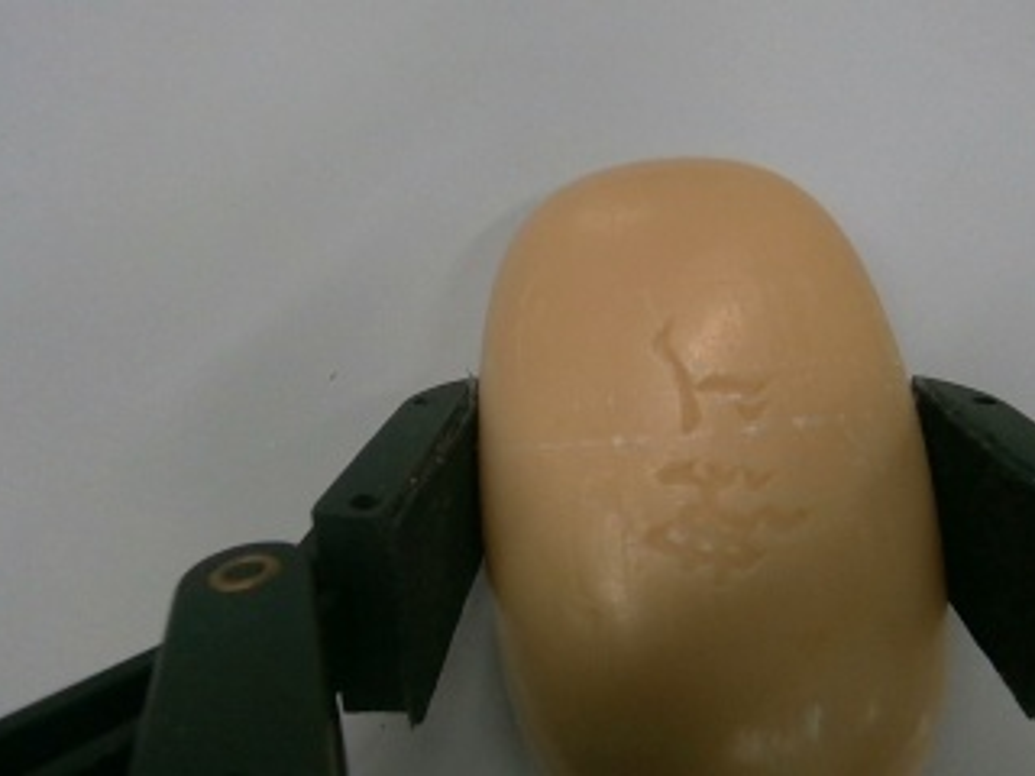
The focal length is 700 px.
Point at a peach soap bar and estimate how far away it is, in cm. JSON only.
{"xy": [716, 567], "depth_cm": 7.0}
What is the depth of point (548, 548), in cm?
7.3
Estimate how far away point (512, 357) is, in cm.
8.1
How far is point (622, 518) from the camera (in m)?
0.072
